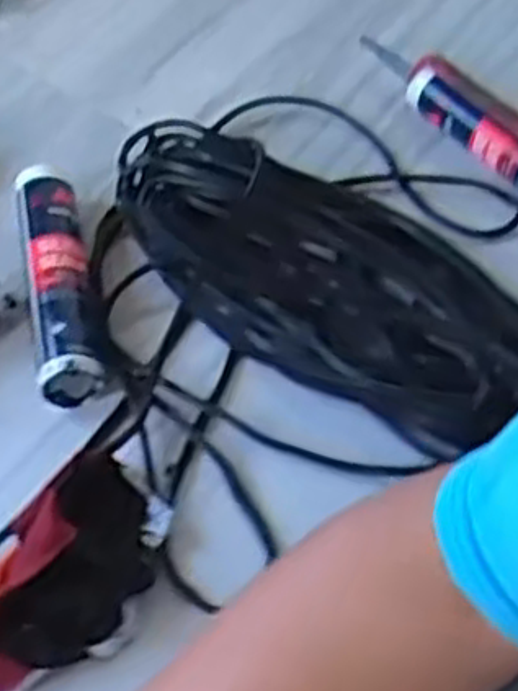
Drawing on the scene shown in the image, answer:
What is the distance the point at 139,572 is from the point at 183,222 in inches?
11.32

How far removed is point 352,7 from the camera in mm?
1004

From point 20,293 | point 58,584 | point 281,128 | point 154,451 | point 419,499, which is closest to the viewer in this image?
point 419,499

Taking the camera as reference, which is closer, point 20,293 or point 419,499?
point 419,499

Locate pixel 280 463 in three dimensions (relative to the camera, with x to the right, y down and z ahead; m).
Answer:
(0.015, 0.083, 0.750)

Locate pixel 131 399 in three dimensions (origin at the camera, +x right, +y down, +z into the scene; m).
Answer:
(-0.093, 0.039, 0.781)

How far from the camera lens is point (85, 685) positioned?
2.234 ft

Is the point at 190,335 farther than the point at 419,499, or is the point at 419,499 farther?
the point at 190,335

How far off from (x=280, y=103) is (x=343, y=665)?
2.218 feet

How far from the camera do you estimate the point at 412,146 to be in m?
0.90

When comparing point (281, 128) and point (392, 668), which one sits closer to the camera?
point (392, 668)

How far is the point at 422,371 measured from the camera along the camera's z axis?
760 mm

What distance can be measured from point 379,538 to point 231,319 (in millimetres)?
434

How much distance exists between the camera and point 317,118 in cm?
96.0

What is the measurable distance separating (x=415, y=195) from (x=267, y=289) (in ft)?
0.52

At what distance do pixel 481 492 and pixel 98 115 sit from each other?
735 mm

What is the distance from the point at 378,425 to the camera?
0.76 meters

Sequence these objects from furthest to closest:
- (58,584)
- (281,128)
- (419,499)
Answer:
1. (281,128)
2. (58,584)
3. (419,499)

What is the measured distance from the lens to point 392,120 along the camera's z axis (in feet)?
3.00

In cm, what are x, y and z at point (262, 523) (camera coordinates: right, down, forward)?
(0.3, 12.1, 72.7)

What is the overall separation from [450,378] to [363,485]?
0.321 ft

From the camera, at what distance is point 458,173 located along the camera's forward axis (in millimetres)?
882

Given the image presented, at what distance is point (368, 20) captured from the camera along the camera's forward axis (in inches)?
39.24
